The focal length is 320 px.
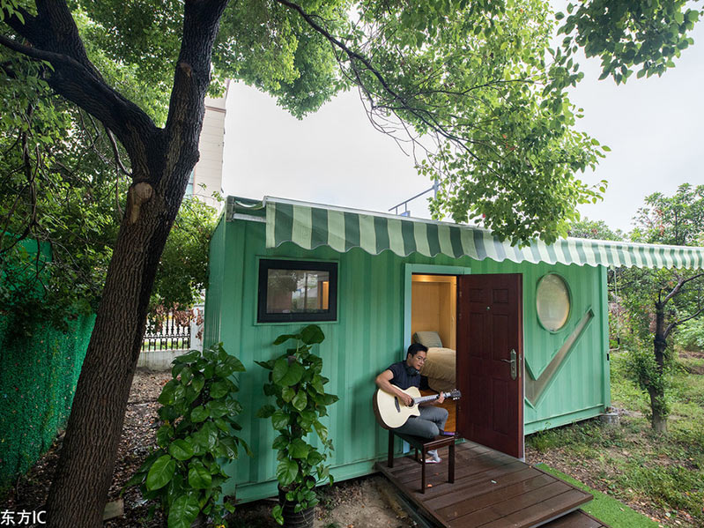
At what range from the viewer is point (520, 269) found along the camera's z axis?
16.0 feet

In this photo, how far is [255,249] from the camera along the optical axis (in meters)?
3.25

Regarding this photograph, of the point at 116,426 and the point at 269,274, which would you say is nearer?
the point at 116,426

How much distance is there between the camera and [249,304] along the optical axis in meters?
3.19

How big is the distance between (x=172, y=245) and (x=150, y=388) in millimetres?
3922

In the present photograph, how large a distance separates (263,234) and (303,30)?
4.84m

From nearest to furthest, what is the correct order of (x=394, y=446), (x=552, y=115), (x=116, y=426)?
(x=116, y=426) < (x=552, y=115) < (x=394, y=446)

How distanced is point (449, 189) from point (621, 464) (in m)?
4.36

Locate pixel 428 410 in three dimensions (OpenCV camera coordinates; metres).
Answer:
(0.90, 1.70, 3.61)

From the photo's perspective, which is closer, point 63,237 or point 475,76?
point 475,76

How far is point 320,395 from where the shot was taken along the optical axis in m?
2.93

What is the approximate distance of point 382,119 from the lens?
4.11 m

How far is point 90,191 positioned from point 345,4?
4870 mm

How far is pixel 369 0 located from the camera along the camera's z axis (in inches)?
143

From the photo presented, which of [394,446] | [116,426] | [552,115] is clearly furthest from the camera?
[394,446]

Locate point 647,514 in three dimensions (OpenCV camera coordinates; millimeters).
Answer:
(3055, 2583, 3085)

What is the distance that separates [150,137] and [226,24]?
315 cm

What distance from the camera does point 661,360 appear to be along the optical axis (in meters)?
5.16

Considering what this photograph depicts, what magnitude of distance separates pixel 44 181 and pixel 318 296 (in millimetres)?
3021

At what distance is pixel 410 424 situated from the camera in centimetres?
335

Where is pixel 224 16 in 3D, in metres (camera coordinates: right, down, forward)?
(-1.77, -3.46, 4.52)

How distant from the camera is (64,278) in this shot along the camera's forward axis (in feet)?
11.4

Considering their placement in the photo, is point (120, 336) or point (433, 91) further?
point (433, 91)
